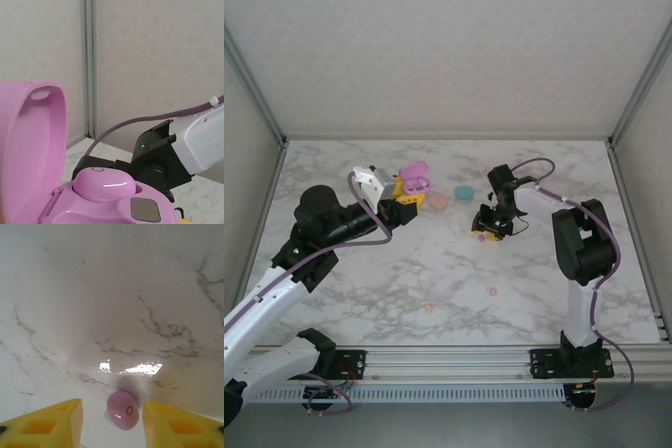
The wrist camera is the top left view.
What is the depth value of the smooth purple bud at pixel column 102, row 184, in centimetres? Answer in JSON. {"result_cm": 8.6}
